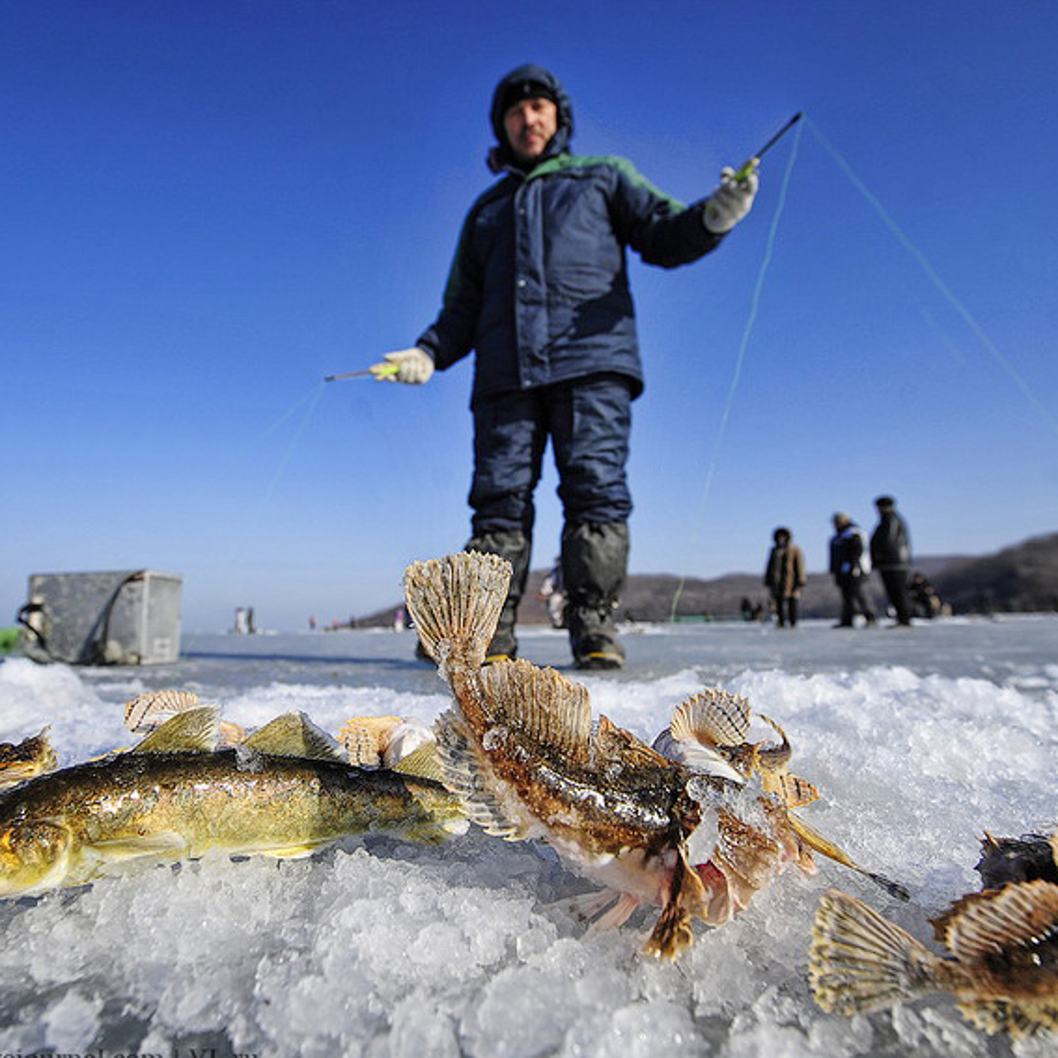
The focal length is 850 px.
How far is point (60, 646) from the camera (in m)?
2.871
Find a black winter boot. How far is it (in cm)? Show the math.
Pixel: (594, 590)
Opposite edges: (594, 523), (596, 667)
Size in pixels = √((596 − 594)² + (667 − 523)²) = 144 px
Actual size ≈ 39.1 cm
Depth = focal length × actual size ÷ size in pixels = 850 × 39.1 ÷ 144 = 230.8 cm
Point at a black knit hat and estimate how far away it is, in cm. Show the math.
Pixel: (530, 90)
Opposite edges: (495, 90), (570, 112)
Size in pixels = √((570 − 495)² + (112 − 90)²) = 78 px
Actual size ≈ 23.7 cm
Depth = focal length × actual size ÷ size in pixels = 850 × 23.7 ÷ 78 = 258.3 cm
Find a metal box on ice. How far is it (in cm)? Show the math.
Pixel: (103, 618)
Opposite edges: (21, 618), (180, 616)
Size in pixels = √((180 − 21)² + (618 − 616)²) = 159 px
Actual size ≈ 53.5 cm
Depth = focal length × actual size ÷ size in pixels = 850 × 53.5 ÷ 159 = 286.0 cm
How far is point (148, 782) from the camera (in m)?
0.827
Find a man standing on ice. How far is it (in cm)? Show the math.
Pixel: (560, 346)
Opposite edges: (560, 83), (577, 665)
Size in pixels = √((577 − 560)² + (665 − 83)²) = 582 px
Actual size ≈ 166.2 cm
Depth = focal length × actual size ÷ size in pixels = 850 × 166.2 ÷ 582 = 242.7 cm
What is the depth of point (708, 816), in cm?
79.0
